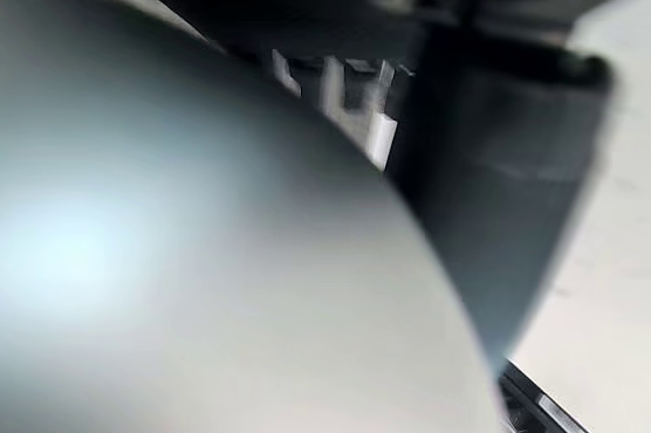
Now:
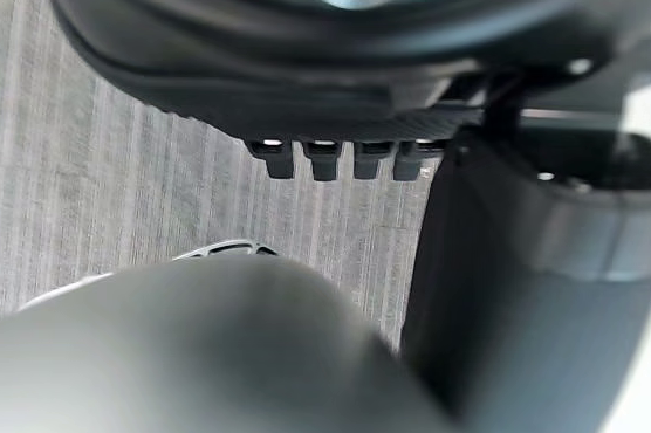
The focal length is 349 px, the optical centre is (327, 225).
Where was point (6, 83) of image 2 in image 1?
out of view
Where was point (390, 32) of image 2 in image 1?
moved
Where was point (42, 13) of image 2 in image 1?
out of view
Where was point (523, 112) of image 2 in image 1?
moved
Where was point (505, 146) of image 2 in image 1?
on the gripper
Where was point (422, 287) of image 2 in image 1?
on the gripper
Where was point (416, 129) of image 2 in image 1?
on the gripper
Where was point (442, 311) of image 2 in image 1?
on the gripper
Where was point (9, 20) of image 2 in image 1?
out of view
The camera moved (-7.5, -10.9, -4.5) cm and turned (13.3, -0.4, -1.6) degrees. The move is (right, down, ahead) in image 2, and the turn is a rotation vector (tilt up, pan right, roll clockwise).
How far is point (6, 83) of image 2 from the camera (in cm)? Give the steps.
In image 1: out of view, so can't triangulate
Depth by eye: about 52.1 cm
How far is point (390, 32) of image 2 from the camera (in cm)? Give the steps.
In image 1: it moved, so can't triangulate
Depth by eye: about 4.6 cm
